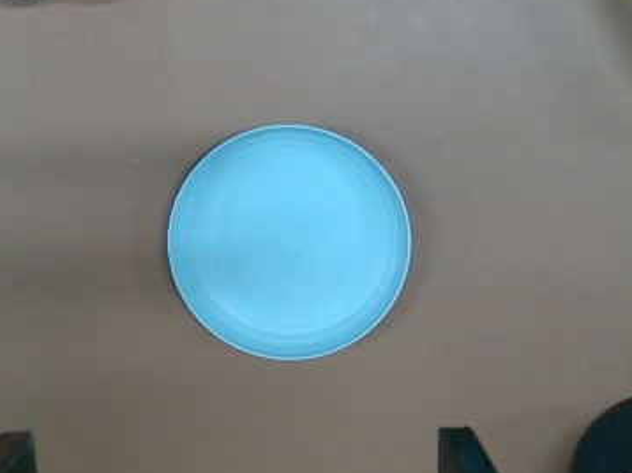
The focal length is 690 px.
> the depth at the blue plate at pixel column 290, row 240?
The blue plate at pixel column 290, row 240 sits about 577 mm away.
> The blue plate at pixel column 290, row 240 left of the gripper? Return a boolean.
False
